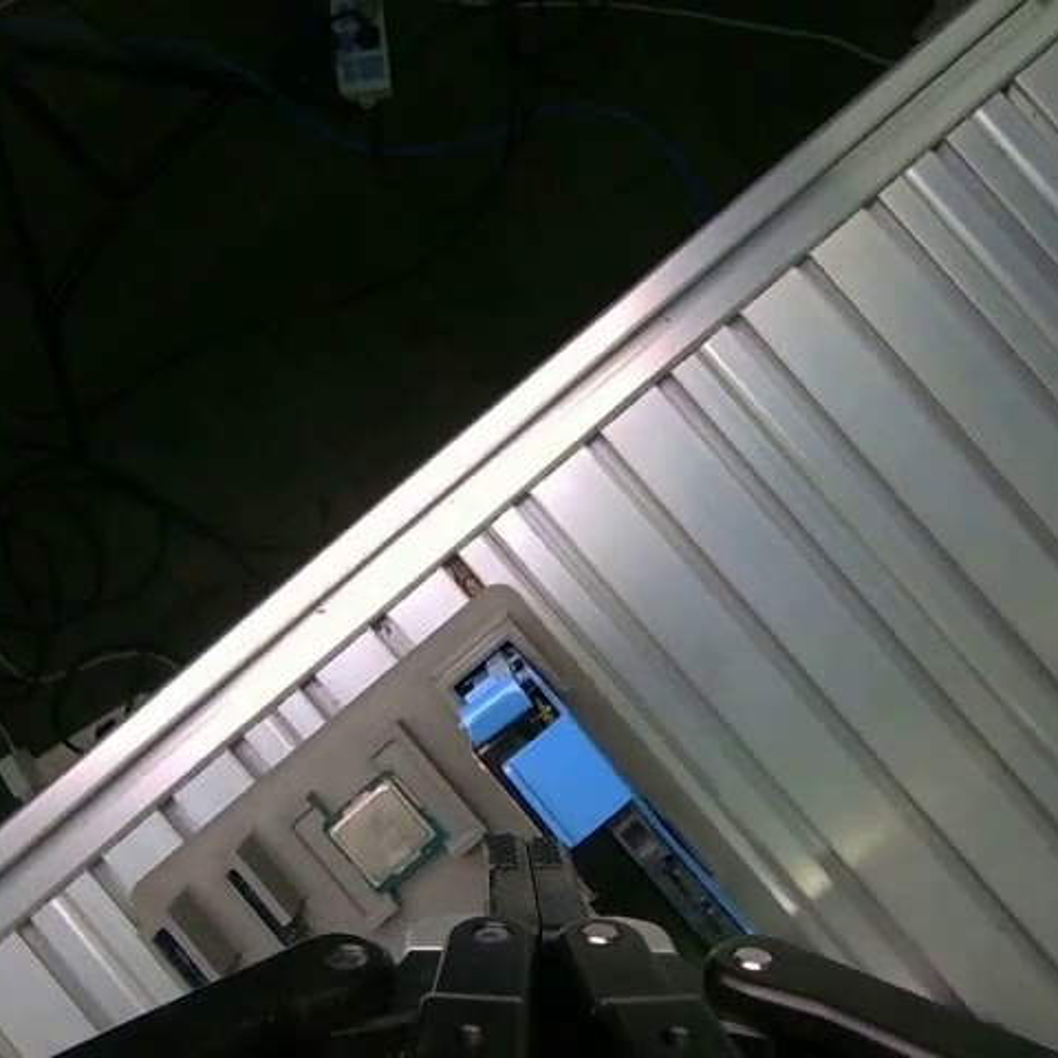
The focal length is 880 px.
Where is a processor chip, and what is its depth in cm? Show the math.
Pixel: (380, 827)
Endpoints: (355, 800), (412, 867)
Apparent size = √((412 - 355)² + (867 - 800)²) = 88 px
True size ≈ 3.5 cm
Distance from the camera = focal length · true size / apparent size = 880 · 3.5 / 88 = 35.0 cm
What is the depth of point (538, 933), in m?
0.12
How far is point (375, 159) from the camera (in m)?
1.21
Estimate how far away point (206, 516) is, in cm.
119.7
